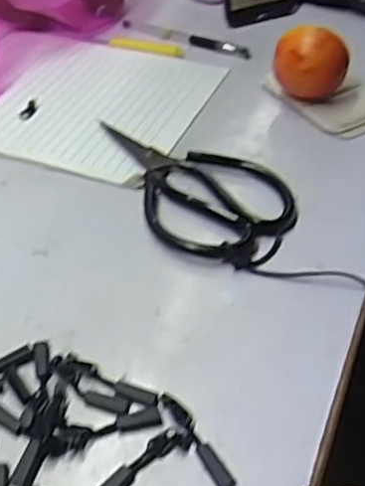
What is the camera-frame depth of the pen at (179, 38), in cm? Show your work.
Edge pixels: (123, 23), (251, 54)
Actual size parallel to the image plane: about 13.2 cm
Size in the image = sqrt((251 - 123)^2 + (54 - 23)^2) = 132 px
Focal length: about 640 px
Distance = focal length * actual size / size in the image = 640 * 13.2 / 132 = 64.0 cm
